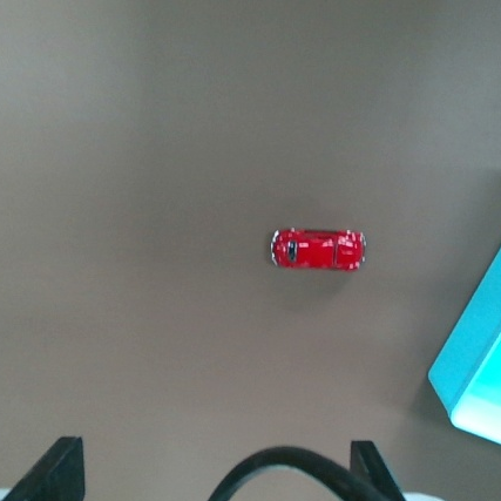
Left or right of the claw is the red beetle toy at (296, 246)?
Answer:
right
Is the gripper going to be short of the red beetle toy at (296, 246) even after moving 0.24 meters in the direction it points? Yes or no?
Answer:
yes
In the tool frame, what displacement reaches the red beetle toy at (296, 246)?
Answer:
right by 0.061 meters; up by 0.061 meters; forward by 0.318 meters
